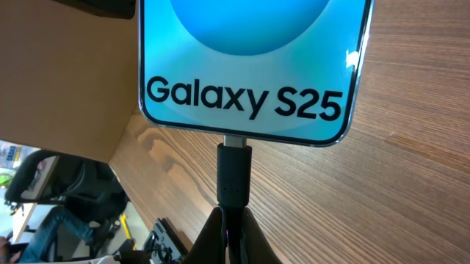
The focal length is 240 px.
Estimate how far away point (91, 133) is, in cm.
78.7
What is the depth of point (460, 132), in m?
0.28
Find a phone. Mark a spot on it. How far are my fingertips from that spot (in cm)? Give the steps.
Where the fingertips would meet: at (232, 218), depth ~ 9.5 cm
Phone: at (250, 63), depth ~ 7.4 cm
Forward = object depth - fingertip depth = 7.4 - 9.5 = -2.1 cm
Right of the fingertips ~ 0.6 cm
Down from the fingertips ~ -5.6 cm
Straight-line distance = sqrt(forward**2 + right**2 + down**2) = sqrt((-2.1)**2 + 0.6**2 + (-5.6)**2) = 6.0 cm
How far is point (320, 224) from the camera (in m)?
0.34
